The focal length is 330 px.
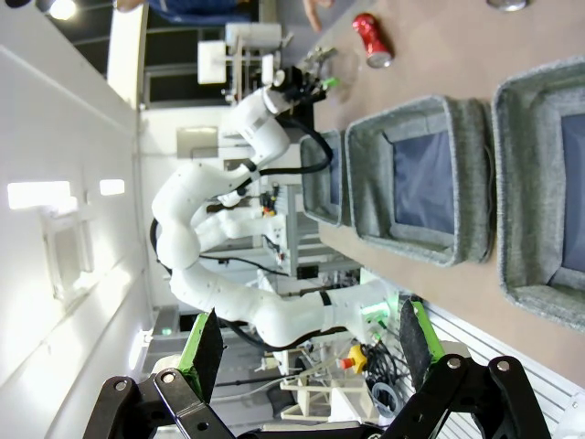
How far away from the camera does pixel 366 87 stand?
70.0cm

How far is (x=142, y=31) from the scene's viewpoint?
191.79 inches

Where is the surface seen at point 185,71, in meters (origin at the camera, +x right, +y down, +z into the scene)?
(-1.980, -2.903, 5.562)

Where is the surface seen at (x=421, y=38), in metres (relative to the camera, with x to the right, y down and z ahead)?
(0.223, -0.323, 0.479)

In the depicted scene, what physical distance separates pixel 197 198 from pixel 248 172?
0.498 ft

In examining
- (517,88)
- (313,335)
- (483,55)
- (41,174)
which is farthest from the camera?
(41,174)

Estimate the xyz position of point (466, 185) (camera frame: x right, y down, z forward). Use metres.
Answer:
(0.211, -0.051, 0.364)

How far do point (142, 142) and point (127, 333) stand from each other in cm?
336.6

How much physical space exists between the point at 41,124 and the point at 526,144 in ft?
9.69

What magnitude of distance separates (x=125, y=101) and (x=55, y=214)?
2.97 metres

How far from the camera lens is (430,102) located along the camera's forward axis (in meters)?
0.40

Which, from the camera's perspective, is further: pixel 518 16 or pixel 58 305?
pixel 58 305

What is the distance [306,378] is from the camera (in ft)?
7.98

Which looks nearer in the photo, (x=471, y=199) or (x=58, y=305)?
(x=471, y=199)

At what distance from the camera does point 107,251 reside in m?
3.57

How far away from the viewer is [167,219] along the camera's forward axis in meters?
0.72

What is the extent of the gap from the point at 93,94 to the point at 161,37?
3.00 m

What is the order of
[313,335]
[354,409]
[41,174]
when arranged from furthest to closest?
1. [41,174]
2. [354,409]
3. [313,335]

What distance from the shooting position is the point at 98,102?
3349 mm

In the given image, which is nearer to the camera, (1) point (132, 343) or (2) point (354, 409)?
(2) point (354, 409)

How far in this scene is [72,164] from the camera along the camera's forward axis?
107.65 inches

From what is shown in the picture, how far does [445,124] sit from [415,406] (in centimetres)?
47.1

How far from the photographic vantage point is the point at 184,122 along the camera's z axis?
5644 mm
